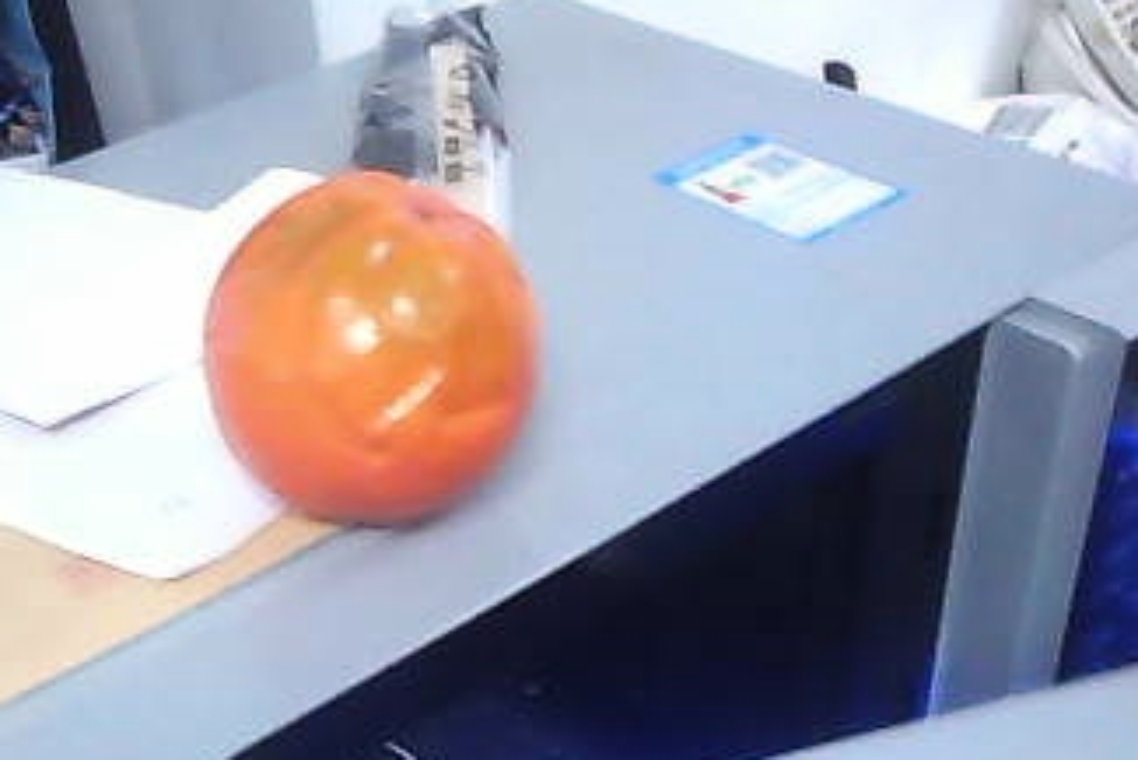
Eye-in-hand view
(1) After the small shiny orange @ 376,348 and the white telephone @ 1101,22 trade places, the small shiny orange @ 376,348 ends up on which side of where it started in the image, left or right?
Solution: right
(2) Of the small shiny orange @ 376,348 or the white telephone @ 1101,22, which would a right-moving sweep hit last?
Solution: the white telephone
(3) Treating the image as a 2D array with row 0 at the bottom, is the white telephone @ 1101,22 in a lower-numbered row than the small shiny orange @ 376,348?
Solution: no
